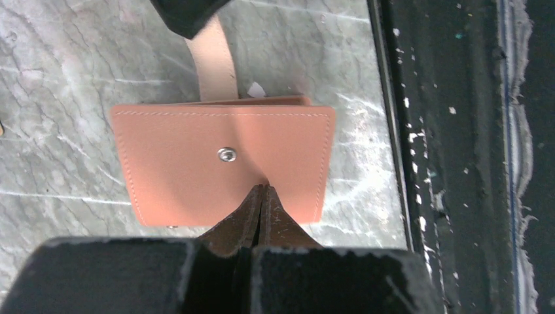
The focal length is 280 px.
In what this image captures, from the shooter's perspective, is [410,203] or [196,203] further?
[410,203]

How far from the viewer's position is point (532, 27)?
0.16 meters

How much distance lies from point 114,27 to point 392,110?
16.7 cm

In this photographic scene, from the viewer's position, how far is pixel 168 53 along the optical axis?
0.520ft

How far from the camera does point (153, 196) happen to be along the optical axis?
0.15 m

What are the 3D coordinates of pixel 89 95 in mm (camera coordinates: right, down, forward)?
(-109, -37, 162)

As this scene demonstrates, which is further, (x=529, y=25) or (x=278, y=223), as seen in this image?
(x=529, y=25)

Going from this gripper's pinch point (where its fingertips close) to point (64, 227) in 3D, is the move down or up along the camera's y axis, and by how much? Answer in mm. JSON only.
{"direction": "down", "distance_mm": 27}

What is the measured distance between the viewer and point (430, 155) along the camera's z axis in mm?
178

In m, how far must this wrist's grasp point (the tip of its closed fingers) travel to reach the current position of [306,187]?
0.02

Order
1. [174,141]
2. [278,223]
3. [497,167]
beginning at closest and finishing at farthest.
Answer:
[278,223]
[174,141]
[497,167]

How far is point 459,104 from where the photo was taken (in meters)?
0.17

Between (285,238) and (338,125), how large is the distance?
107mm

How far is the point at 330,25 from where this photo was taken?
0.16 m

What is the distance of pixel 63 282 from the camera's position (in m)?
0.03

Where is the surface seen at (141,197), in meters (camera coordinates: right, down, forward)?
(-0.074, 0.021, 0.152)

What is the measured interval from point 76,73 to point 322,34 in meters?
0.14

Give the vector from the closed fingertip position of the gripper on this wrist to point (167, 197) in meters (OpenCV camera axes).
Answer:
(-0.053, 0.003, 0.004)

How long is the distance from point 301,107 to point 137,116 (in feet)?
0.25

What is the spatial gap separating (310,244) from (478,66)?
6.39 inches

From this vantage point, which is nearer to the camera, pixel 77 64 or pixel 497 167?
pixel 77 64

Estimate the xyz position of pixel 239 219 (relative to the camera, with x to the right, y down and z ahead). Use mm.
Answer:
(-12, 21, 96)

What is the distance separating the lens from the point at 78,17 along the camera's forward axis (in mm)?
152

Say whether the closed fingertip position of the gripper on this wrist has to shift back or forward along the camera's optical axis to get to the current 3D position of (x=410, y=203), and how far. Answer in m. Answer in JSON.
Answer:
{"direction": "forward", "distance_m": 0.037}

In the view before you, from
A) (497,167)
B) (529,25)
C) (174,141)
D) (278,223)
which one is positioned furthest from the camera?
(497,167)

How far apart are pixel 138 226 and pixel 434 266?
8.04 inches

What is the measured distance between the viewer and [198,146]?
13.9 cm
